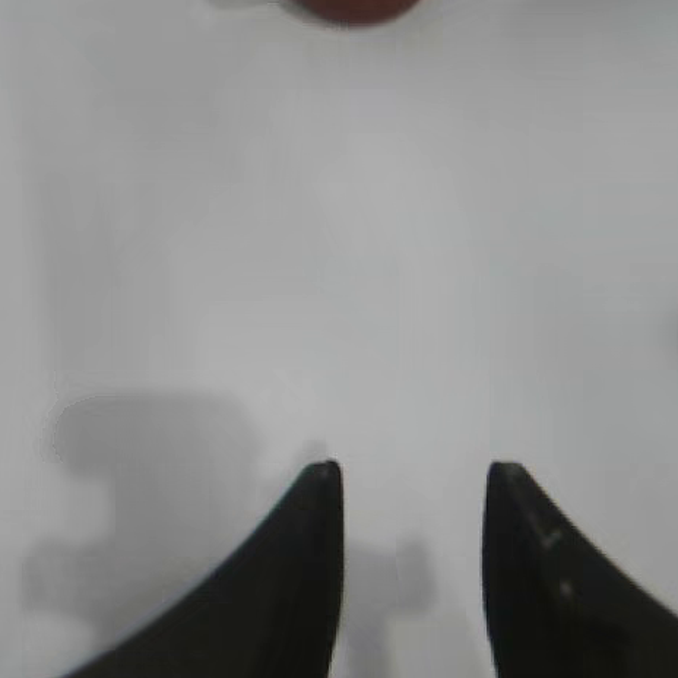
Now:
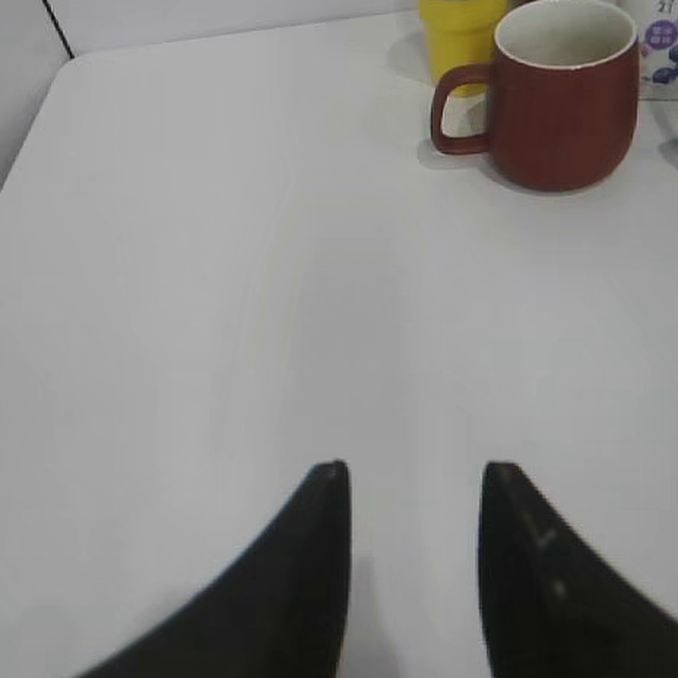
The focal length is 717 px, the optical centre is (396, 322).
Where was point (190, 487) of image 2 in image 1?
[33, 440]
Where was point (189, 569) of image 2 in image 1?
[55, 525]
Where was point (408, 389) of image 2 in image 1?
[247, 288]
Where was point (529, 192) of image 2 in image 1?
[339, 25]
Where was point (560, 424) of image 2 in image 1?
[406, 298]
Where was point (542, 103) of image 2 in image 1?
out of view
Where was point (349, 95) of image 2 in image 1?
out of view
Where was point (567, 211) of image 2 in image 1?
[384, 45]
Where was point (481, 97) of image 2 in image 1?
out of view
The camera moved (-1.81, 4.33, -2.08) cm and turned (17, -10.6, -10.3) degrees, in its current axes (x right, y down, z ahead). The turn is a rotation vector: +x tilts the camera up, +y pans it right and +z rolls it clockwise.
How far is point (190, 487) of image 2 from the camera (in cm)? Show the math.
In image 1: (33, 440)
Lens distortion: small
With the camera's turn undone = (33, 440) rotated by (-17, 10.6, 10.3) degrees = (131, 598)
Parallax in y = 598 - 487 = 111 px
Pixels from centre = 598 - 322 = 276 px
Depth = (focal length * move down - pixels from centre * move ahead) / parallax = (717 * 4.33 - 276 * (-2.08)) / 111 = (3104.61 - (-574.08)) / 111 = 3678.69 / 111 = 33.1 cm
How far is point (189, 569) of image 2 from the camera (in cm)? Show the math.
In image 1: (55, 525)
Lens distortion: small
With the camera's turn undone = (55, 525) rotated by (-17, 10.6, 10.3) degrees = (125, 696)
Parallax in y = 696 - 569 = 127 px
Pixels from centre = 696 - 322 = 374 px
Depth = (focal length * move down - pixels from centre * move ahead) / parallax = (717 * 4.33 - 374 * (-2.08)) / 127 = (3104.61 - (-777.92)) / 127 = 3882.53 / 127 = 30.6 cm
